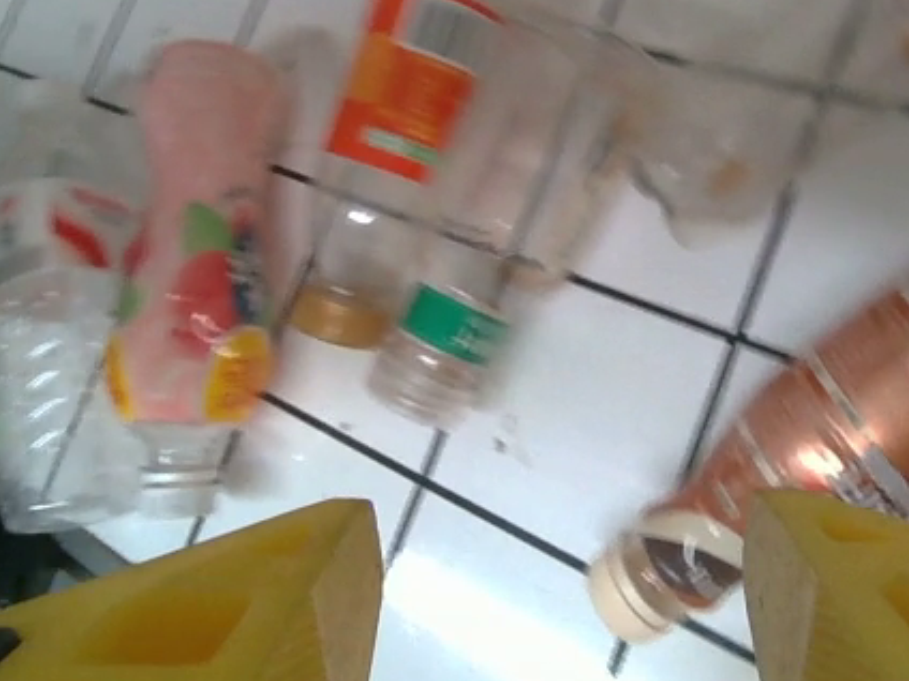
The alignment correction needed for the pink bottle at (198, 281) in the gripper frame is 14.5 centimetres to the left and 10.5 centimetres down.
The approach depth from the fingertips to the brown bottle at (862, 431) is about 11.9 centimetres.
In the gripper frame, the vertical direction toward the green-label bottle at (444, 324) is down.
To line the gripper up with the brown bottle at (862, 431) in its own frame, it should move 8.8 centimetres to the right and 8.6 centimetres down.
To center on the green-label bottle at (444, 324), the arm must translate left.
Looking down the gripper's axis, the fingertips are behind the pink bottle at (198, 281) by 23.5 centimetres.
